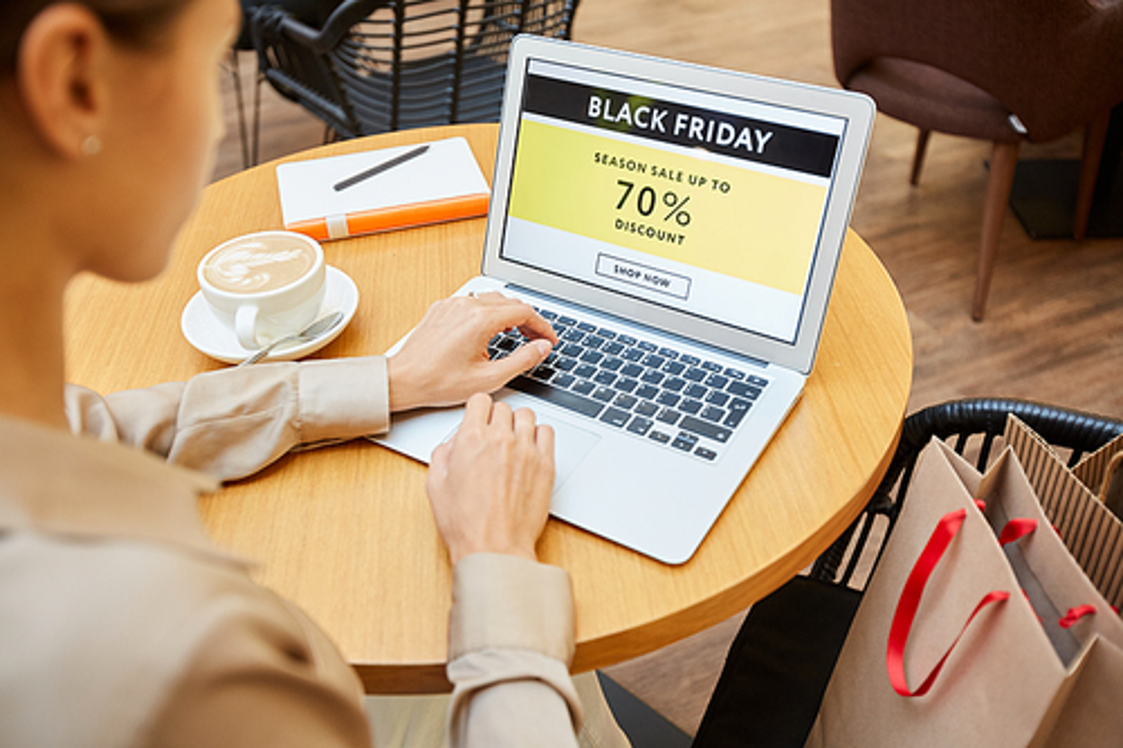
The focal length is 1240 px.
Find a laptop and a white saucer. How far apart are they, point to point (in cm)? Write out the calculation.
Laptop: pixel (661, 275), depth ≈ 106.9 cm
White saucer: pixel (236, 353), depth ≈ 105.5 cm
Difference in the image plane ≈ 36.8 cm
Depth difference = 106.9 - 105.5 = 1.4 cm
Straight-line distance = √(difference in the image plane² + depth difference²) = √(36.8² + 1.4²) = 36.8 cm
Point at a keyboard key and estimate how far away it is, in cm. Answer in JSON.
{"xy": [558, 396], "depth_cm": 101.9}
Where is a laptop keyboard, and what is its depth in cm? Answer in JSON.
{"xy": [636, 385], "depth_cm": 102.5}
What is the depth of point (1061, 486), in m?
0.888
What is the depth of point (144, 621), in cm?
56.9
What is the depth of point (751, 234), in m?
1.024
